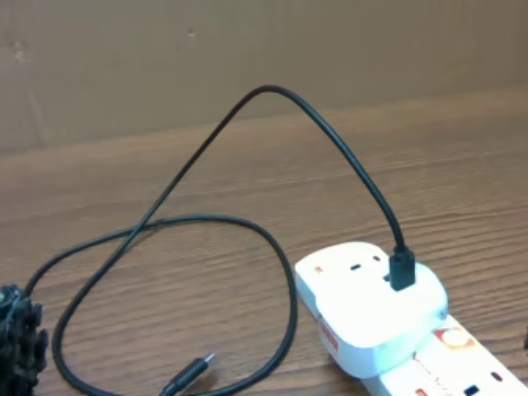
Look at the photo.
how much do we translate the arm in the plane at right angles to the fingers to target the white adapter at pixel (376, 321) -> 3.9 centimetres right and 12.3 centimetres down in the gripper's own frame.
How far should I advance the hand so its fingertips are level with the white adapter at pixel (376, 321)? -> Estimated 12.3 centimetres.
